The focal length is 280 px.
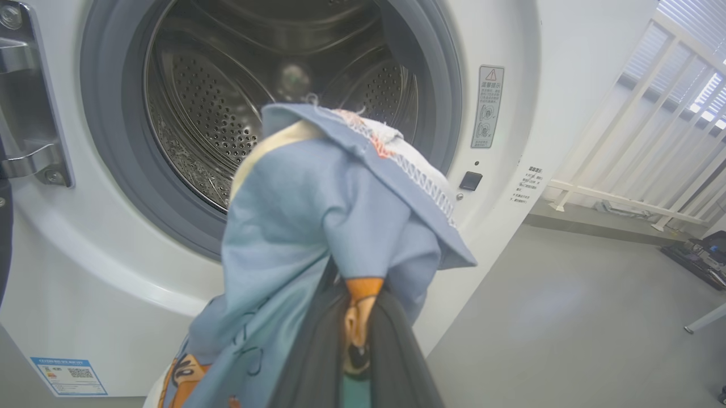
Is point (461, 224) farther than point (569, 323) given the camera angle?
No

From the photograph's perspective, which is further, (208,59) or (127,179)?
(208,59)

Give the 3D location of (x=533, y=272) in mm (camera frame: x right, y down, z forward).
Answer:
(652, 286, 1043)

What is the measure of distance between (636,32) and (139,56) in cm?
42.6

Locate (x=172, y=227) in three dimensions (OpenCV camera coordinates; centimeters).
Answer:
(-18.7, 3.1, 27.8)

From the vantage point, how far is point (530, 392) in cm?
62.1

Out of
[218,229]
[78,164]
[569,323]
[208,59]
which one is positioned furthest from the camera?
[569,323]

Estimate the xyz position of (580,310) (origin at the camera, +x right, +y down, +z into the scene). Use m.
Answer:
(0.748, 0.389, 0.924)

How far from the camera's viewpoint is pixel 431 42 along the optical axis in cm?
22.7

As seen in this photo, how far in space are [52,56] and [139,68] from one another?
0.053m

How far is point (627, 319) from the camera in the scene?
3.093 feet

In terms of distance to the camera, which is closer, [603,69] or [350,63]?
[603,69]

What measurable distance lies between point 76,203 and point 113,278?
0.086 m

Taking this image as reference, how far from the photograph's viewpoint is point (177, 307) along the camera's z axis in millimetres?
319

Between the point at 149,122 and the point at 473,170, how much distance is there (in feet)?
1.093

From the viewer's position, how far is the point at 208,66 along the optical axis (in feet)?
1.550

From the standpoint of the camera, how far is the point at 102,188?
240mm

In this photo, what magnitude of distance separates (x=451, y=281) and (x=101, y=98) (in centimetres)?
41.8

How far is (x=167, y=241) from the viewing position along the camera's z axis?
0.285 m

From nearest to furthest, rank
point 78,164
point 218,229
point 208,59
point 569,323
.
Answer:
1. point 78,164
2. point 218,229
3. point 208,59
4. point 569,323

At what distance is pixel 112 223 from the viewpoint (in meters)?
0.260

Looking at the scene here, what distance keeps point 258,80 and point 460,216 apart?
423mm

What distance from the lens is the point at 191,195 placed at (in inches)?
12.65
